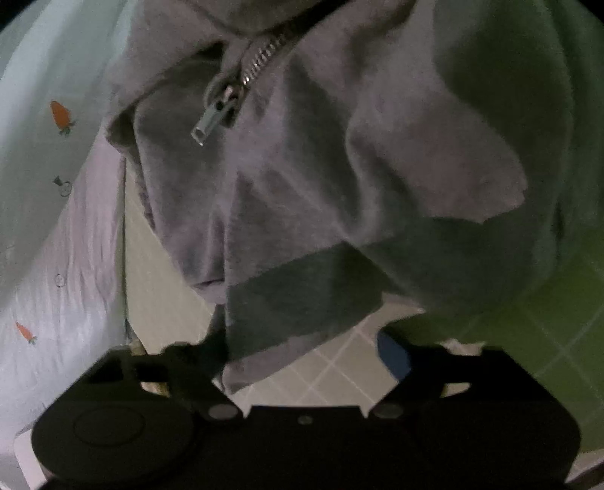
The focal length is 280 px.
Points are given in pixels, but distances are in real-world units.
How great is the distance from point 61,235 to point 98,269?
106 mm

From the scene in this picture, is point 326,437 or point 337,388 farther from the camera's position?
point 337,388

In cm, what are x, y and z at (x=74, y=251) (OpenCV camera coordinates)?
(-41.4, -1.8, 38.8)

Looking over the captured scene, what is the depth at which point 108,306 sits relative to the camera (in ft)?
1.59

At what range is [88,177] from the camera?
347 millimetres

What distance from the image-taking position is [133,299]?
0.49 metres

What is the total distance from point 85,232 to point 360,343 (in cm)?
48.1

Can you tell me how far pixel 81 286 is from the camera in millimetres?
427

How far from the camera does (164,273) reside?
0.37 meters

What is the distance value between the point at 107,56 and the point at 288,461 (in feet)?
1.54

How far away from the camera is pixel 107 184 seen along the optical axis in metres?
0.37

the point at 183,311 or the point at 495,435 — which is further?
the point at 183,311

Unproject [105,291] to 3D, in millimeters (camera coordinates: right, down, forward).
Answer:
(-398, 59, 466)

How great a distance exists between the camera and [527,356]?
0.11 meters

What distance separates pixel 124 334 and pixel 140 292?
206mm

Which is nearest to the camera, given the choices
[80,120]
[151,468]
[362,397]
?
[151,468]

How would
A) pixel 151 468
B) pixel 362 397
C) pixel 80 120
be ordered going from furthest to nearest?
1. pixel 80 120
2. pixel 362 397
3. pixel 151 468

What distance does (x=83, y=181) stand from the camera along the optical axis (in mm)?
344

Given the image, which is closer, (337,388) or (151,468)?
(151,468)

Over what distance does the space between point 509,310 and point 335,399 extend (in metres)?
0.15

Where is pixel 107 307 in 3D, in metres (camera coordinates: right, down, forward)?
(-0.411, 0.097, 0.485)

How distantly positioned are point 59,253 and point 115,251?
0.12 m

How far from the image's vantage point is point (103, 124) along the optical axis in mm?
316
